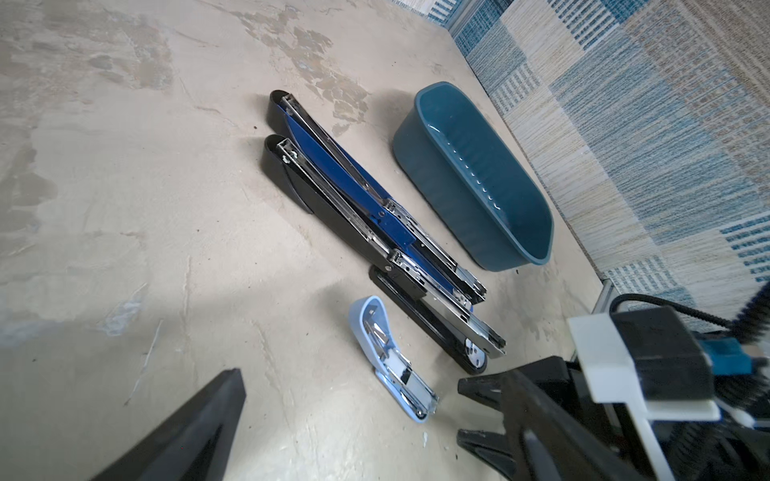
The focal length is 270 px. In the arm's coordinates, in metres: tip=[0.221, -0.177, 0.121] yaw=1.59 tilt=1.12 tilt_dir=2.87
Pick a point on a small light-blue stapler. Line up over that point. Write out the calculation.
Small light-blue stapler: at (391, 358)
Where the gripper would land: (278, 403)
Gap right in the image ≈ 0.079 m
Gap up in the image ≈ 0.028 m
Image right, in the arm's axes = (cos(yaw), sin(yaw)) = (cos(1.59), sin(1.59)) = (-0.019, 1.000)
Image up, in the arm's axes = (-sin(yaw), cos(yaw)) = (-1.000, -0.019)
Move = gap right × image right + gap up × image up = 0.079 × (-0.019, 1.000) + 0.028 × (-1.000, -0.019) = (-0.030, 0.078) m
Target = tip + move = (0.221, -0.177) + (-0.030, 0.078) = (0.191, -0.099) m
Length of the move = √((-0.030)² + 0.078²) = 0.084 m
Lined up before the move (within 0.02 m)? 0.084 ≥ 0.02, so no
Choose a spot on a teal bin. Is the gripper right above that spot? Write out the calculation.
Teal bin: at (470, 233)
Where the gripper would land: (278, 403)
Gap right in the image ≈ 0.194 m
Gap up in the image ≈ 0.167 m
Image right, in the arm's axes = (cos(yaw), sin(yaw)) = (cos(1.59), sin(1.59)) = (-0.019, 1.000)
Image up, in the arm's axes = (-sin(yaw), cos(yaw)) = (-1.000, -0.019)
Move = gap right × image right + gap up × image up = 0.194 × (-0.019, 1.000) + 0.167 × (-1.000, -0.019) = (-0.171, 0.191) m
Target = tip + move = (0.221, -0.177) + (-0.171, 0.191) = (0.050, 0.014) m
Length of the move = √((-0.171)² + 0.191²) = 0.256 m
Lined up (within 0.02 m)? 0.256 ≥ 0.02, so no
